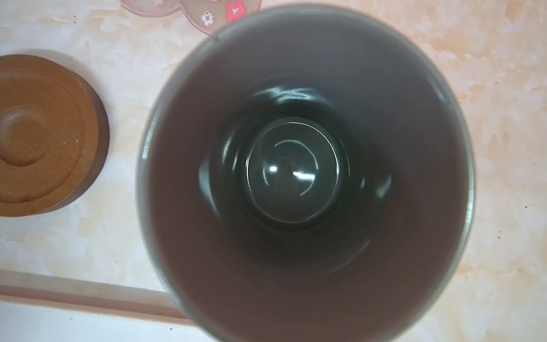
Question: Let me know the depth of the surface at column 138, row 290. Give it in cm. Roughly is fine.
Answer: 19 centimeters

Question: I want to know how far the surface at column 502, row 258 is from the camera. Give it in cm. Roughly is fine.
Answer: 18 centimeters

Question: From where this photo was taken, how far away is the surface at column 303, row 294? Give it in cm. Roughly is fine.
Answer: 8 centimeters

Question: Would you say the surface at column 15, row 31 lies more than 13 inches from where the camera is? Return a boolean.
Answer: false

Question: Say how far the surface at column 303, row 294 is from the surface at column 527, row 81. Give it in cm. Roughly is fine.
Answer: 27 centimeters

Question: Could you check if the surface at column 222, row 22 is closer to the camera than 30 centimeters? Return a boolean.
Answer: true

